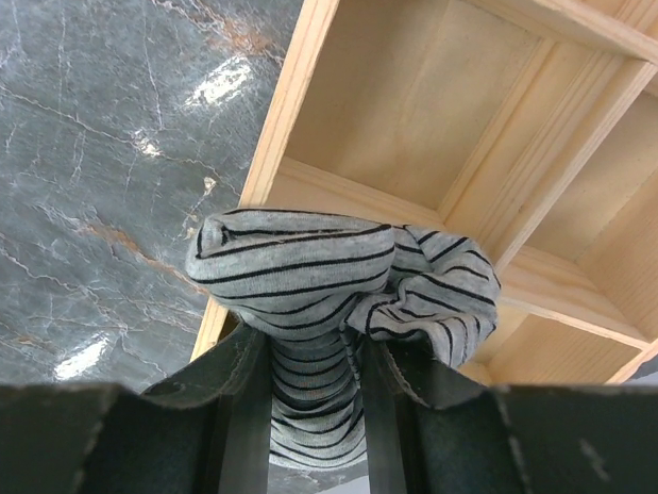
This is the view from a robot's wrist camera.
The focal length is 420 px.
> Distance of the striped roll near column 305, row 273 from the lens in centimeters? Just the number.
10.5
> Distance of the spot at pixel column 517, row 157 from the lens in centimeters? Just the number.
13.6
> Distance of the spot at pixel column 423, row 159 from the lens in centimeters? Just the number.
16.1
> Distance of the spot at pixel column 112, row 465 from the lens in centimeters? Just the number.
3.2
